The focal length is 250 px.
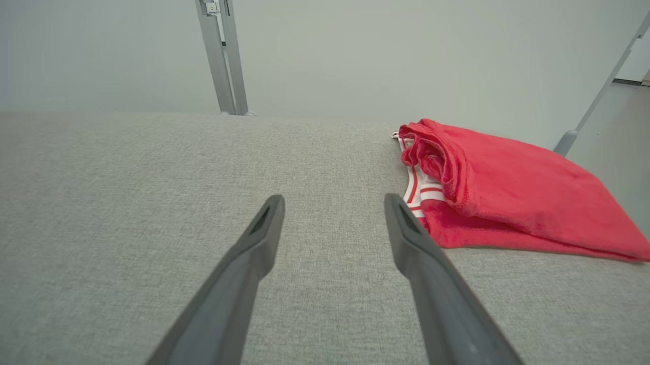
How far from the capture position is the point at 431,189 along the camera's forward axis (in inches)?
8.29

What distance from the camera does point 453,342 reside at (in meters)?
0.06

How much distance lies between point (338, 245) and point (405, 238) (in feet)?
0.35

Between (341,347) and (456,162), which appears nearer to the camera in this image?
(341,347)

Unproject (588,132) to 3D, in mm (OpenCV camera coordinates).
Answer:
(780, -145, 710)

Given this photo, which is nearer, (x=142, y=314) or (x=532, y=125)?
(x=142, y=314)

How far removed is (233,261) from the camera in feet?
0.24

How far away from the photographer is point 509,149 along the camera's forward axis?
26.0cm

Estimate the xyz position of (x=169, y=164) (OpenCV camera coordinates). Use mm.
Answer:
(-157, -17, 252)

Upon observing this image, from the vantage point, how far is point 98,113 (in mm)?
358

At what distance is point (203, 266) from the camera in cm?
16.6

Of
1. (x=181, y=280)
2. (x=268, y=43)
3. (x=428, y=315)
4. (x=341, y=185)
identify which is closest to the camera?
(x=428, y=315)

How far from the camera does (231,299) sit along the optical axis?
63mm

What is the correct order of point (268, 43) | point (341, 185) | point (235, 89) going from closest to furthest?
1. point (341, 185)
2. point (268, 43)
3. point (235, 89)

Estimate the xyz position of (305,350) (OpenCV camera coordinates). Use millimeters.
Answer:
(-10, 91, 134)

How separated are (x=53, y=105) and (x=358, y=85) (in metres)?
0.87

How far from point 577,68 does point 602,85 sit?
0.11 m

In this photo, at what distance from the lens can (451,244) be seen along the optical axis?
0.619ft

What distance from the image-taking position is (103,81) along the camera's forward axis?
0.64 metres

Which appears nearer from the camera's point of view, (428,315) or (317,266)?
(428,315)

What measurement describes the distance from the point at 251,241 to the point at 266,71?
635 millimetres

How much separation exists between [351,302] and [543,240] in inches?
6.40

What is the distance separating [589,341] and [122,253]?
1.005 ft
